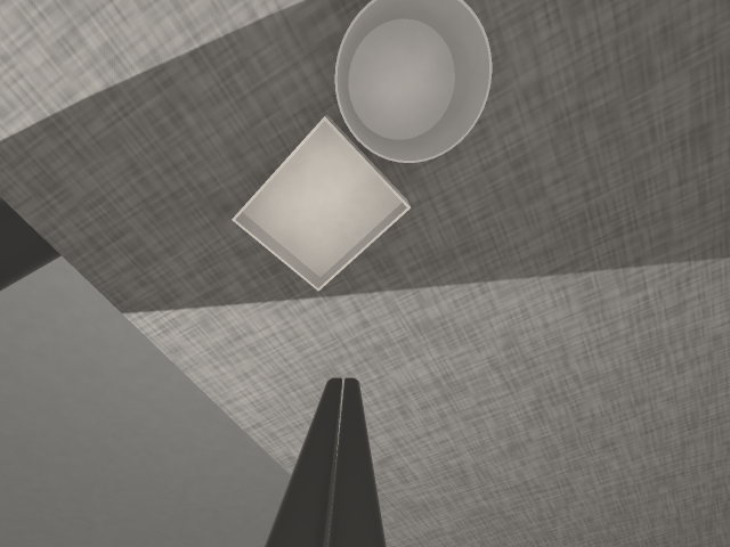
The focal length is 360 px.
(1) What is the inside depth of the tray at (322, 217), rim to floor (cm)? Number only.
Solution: 1.9
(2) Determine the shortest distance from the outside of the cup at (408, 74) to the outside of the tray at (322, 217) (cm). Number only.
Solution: 1.1
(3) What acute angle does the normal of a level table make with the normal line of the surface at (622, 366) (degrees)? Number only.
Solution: 0
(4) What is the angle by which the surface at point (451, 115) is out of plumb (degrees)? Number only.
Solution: 10
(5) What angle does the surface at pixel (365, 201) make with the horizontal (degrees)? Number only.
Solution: 0
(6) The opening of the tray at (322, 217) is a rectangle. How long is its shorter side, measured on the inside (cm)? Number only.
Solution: 8.5
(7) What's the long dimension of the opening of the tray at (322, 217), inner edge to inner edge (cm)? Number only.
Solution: 9.9
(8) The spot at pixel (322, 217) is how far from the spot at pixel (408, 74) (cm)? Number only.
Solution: 12.0
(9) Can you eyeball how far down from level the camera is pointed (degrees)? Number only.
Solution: 63
